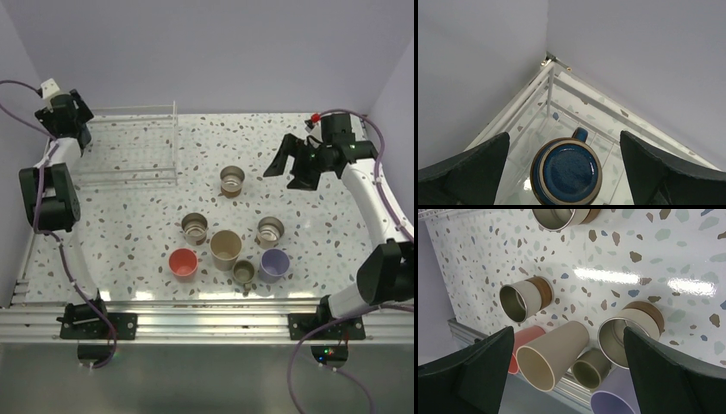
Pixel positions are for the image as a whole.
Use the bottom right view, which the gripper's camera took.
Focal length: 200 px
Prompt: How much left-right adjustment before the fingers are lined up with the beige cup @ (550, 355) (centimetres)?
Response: left by 2.9 cm

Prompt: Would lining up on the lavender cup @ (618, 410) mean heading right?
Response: yes

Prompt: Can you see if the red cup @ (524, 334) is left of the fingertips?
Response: yes

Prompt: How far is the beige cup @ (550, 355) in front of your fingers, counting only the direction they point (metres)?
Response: 0.062 m

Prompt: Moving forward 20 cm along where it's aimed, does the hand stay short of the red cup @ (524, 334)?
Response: no

